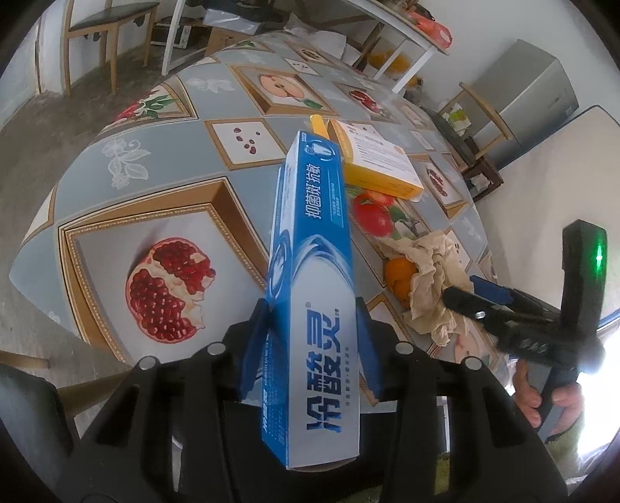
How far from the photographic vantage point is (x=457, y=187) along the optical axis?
0.412 metres

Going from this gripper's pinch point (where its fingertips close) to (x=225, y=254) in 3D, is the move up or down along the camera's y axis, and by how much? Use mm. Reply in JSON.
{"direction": "up", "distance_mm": 30}

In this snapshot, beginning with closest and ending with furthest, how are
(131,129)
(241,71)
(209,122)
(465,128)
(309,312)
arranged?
(309,312)
(131,129)
(209,122)
(241,71)
(465,128)

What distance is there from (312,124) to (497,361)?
15.41 inches

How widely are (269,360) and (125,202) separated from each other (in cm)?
13.2

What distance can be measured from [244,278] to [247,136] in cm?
13.6

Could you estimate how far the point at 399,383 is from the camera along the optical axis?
0.063 meters

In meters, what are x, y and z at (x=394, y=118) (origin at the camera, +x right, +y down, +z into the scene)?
(0.179, -0.276, 0.436)

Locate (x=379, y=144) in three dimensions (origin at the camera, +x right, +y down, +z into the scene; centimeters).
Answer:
(7.9, -11.7, 24.8)

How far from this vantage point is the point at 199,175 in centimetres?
15.7

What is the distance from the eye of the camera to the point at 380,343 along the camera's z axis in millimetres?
79

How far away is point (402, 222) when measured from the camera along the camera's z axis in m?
0.251

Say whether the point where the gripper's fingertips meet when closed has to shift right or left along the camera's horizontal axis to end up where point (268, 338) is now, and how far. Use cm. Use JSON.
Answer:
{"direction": "left", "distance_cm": 2.0}

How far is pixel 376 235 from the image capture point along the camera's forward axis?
22.0 cm

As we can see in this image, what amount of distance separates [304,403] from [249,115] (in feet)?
0.813

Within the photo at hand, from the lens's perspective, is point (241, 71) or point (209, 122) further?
point (241, 71)

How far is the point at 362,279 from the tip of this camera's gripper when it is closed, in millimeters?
70

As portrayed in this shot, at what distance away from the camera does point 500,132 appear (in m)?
1.339

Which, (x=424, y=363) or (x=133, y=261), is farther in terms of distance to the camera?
(x=133, y=261)

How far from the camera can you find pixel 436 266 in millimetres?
196

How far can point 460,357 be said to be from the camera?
0.204 metres

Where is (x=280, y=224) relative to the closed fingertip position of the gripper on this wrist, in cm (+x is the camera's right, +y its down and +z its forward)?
(-1.8, -4.8, 1.0)

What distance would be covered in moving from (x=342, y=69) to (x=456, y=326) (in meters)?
0.603

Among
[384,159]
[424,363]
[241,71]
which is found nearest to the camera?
[424,363]

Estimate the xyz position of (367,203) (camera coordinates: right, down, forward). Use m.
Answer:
(0.057, -0.044, 0.236)

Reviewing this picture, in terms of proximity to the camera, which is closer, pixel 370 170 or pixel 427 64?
pixel 370 170

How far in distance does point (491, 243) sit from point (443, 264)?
1.727 metres
